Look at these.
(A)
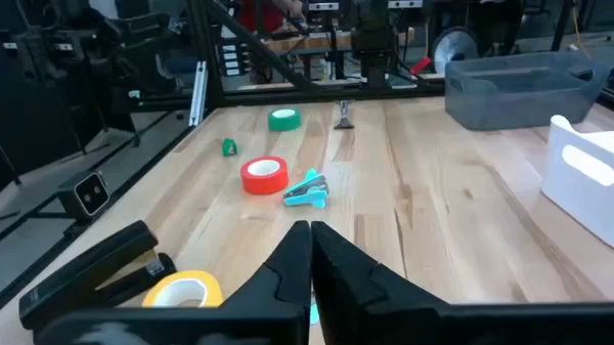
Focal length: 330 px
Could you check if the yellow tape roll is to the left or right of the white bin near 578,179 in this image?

left

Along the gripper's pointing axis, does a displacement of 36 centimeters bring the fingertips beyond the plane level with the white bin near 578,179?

yes

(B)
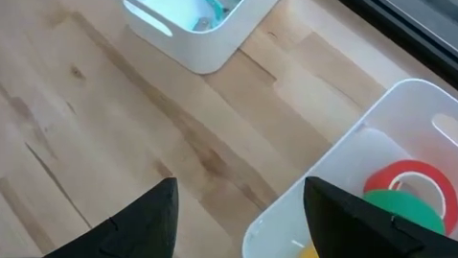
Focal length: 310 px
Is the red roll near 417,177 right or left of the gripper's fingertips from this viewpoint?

right

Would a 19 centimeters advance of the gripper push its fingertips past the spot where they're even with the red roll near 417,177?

yes

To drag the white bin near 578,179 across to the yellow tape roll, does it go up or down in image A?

down

